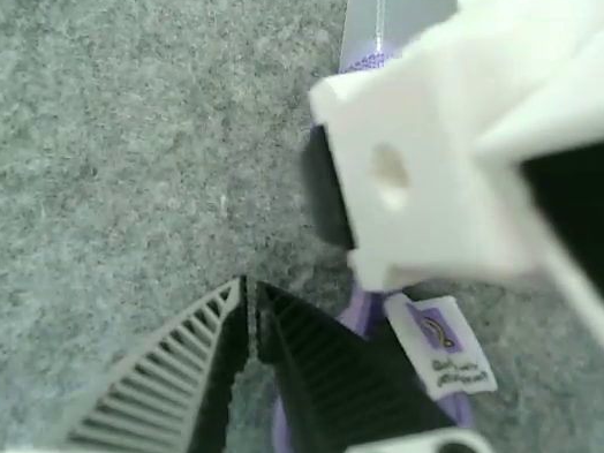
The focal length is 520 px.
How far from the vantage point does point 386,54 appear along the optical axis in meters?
0.19

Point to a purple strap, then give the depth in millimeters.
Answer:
(276, 437), 149 millimeters

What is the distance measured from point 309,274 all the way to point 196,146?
0.180 feet

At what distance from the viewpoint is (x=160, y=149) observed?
0.16m

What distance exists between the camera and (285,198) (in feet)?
0.55

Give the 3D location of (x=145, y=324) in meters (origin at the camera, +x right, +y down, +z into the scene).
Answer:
(-0.045, 0.028, 0.152)

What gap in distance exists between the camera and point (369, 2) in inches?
7.55

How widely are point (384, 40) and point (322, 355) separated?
0.13 metres

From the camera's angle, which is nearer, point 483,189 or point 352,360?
point 483,189

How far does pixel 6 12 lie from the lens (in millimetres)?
166

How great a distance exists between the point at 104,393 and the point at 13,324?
0.07 meters

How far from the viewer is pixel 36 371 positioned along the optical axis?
0.14 meters

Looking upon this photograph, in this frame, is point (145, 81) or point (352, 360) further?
point (145, 81)

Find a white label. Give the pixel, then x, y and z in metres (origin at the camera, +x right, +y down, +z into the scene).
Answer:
(444, 350), at (0.035, 0.031, 0.132)

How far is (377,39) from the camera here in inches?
7.41

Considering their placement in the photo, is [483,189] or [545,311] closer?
[483,189]

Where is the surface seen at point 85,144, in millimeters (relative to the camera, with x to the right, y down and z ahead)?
(-67, -25, 160)

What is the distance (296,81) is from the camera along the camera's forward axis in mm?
179

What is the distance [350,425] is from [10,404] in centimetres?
10.5
